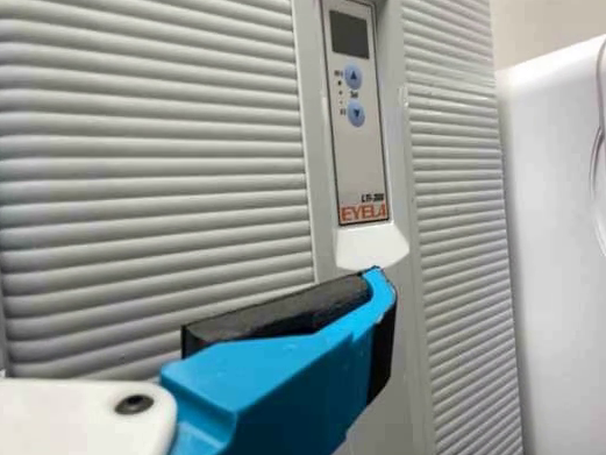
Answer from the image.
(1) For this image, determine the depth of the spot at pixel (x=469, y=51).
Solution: 12.7 inches.
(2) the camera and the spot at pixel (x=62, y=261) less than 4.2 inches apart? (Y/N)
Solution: N.
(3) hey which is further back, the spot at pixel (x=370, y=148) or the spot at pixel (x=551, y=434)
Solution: The spot at pixel (x=551, y=434).
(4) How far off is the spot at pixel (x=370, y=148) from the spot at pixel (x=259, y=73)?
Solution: 2.8 inches.
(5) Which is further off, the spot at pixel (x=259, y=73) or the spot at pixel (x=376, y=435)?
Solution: The spot at pixel (x=376, y=435).
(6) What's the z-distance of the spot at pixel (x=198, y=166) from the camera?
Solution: 7.9 inches.
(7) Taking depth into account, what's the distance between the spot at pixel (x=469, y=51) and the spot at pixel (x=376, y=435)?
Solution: 9.0 inches.
